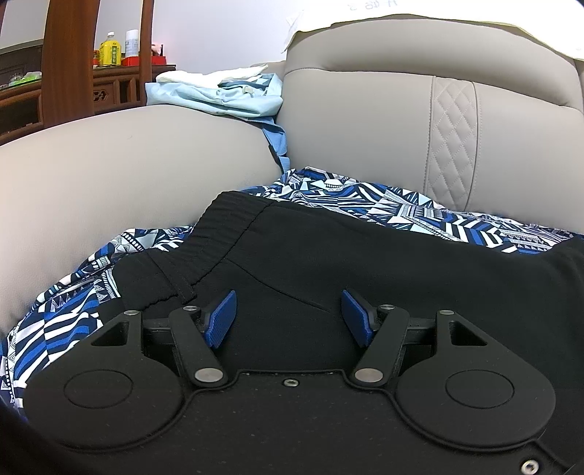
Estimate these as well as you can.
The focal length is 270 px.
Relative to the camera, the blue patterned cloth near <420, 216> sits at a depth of 31.4 centimeters.
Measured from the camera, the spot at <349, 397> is 5.1 centimeters away.
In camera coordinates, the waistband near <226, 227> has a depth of 19.3 centimeters.
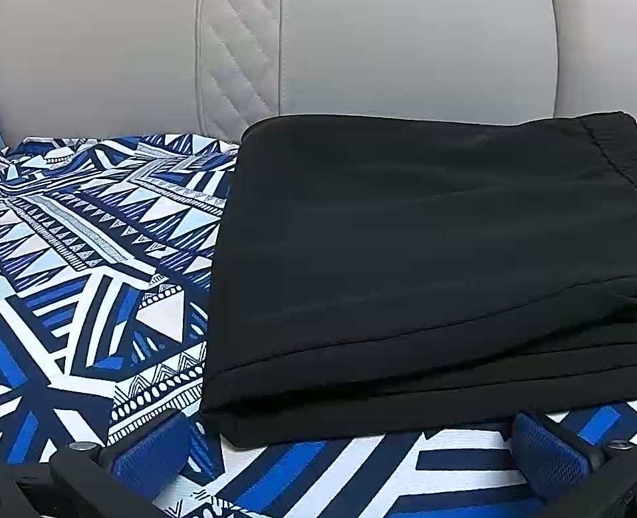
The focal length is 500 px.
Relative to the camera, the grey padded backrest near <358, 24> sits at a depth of 44.4 centimeters.
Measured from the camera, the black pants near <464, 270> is 18.1 centimeters away.
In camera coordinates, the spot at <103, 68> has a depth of 46.7 centimeters.
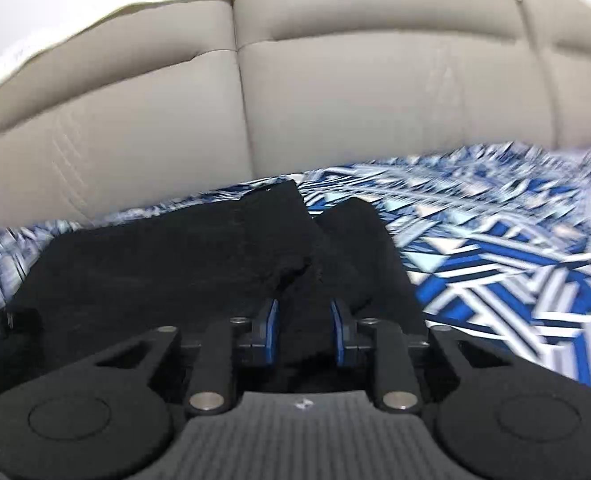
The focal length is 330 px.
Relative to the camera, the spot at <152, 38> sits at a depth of 49.3 centimeters.
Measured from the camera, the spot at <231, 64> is 52.5 centimeters away.
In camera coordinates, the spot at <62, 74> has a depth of 48.9 centimeters.
